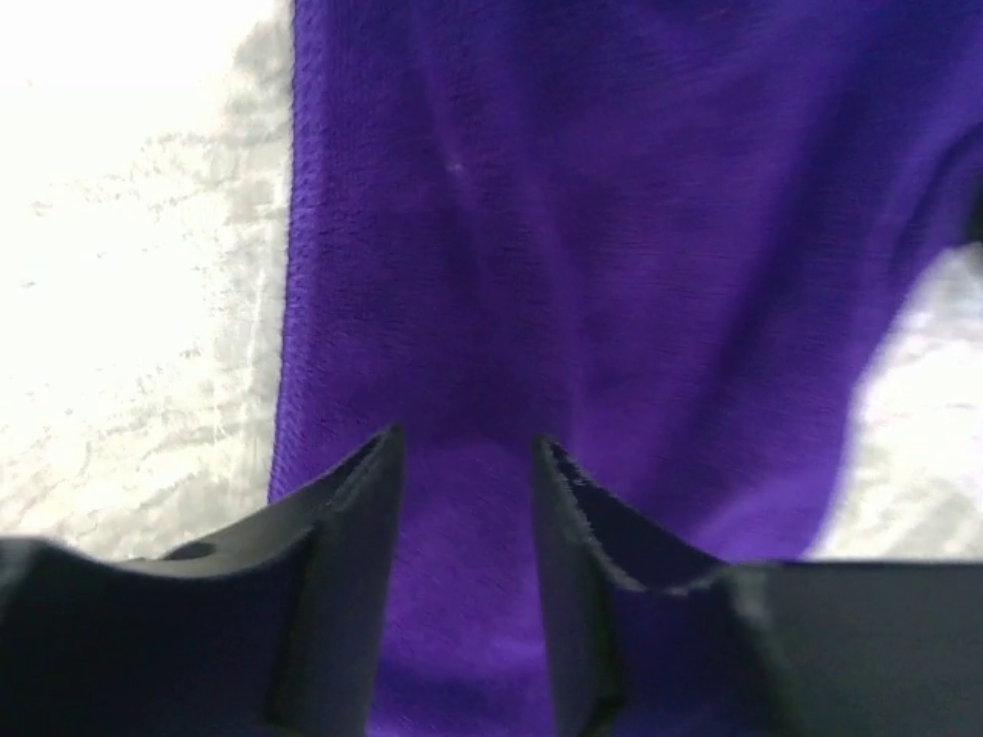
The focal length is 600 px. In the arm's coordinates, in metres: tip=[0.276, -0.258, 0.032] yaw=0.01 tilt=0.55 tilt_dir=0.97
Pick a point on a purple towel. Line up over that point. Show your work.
Purple towel: at (630, 229)
Where the gripper would land: (448, 414)
Error right in the picture ≈ 0.050 m
Error up in the picture ≈ 0.046 m
Picture right, in the arm's axes = (cos(yaw), sin(yaw)) = (cos(0.01), sin(0.01)) = (1.000, 0.010)
Picture up, in the arm's axes = (-sin(yaw), cos(yaw)) = (-0.010, 1.000)
Move = error right * picture right + error up * picture up = 0.050 * (1.000, 0.010) + 0.046 * (-0.010, 1.000) = (0.050, 0.046) m
New position = tip + move = (0.276, -0.258) + (0.050, 0.046) = (0.326, -0.212) m
Distance to move = sqrt(0.050^2 + 0.046^2) = 0.068 m
Lined up before moving (within 0.02 m)? 0.068 >= 0.02, so no
